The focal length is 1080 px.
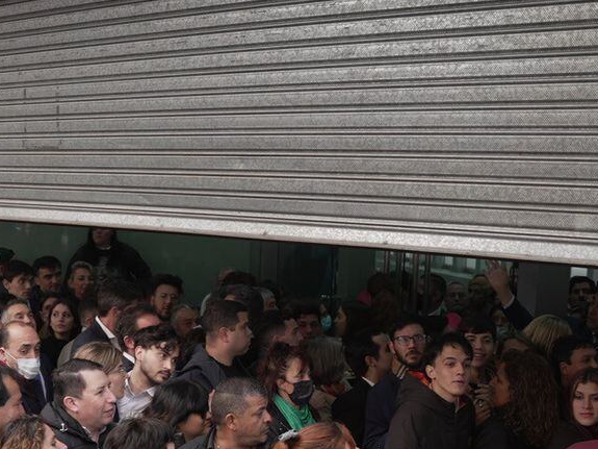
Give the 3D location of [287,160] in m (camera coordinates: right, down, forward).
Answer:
(-0.06, -0.29, 5.14)

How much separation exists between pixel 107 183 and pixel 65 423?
158 centimetres

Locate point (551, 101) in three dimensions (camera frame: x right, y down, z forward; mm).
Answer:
(956, -463, 4419)

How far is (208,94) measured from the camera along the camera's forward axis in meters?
5.49

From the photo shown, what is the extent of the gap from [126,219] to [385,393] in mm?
1768

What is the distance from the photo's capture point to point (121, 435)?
440 centimetres

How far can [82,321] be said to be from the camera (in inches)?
330

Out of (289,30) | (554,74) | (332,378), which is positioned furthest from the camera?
(332,378)

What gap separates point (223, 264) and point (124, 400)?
5.31 meters

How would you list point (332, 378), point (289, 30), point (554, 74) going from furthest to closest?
point (332, 378)
point (289, 30)
point (554, 74)

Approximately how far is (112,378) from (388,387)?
1.68 meters

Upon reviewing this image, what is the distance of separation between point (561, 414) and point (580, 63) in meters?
2.37

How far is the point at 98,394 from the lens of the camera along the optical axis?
190 inches

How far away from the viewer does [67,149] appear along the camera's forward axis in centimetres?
615

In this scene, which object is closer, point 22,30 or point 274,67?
point 274,67

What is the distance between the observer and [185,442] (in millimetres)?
5086

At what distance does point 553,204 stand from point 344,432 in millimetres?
1191

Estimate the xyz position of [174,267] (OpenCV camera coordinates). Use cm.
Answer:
(-129, 44, 1112)

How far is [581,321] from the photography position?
347 inches

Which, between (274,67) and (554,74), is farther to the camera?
(274,67)

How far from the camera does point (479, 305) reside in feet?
31.9

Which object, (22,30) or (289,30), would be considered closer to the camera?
(289,30)

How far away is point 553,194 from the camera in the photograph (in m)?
4.37
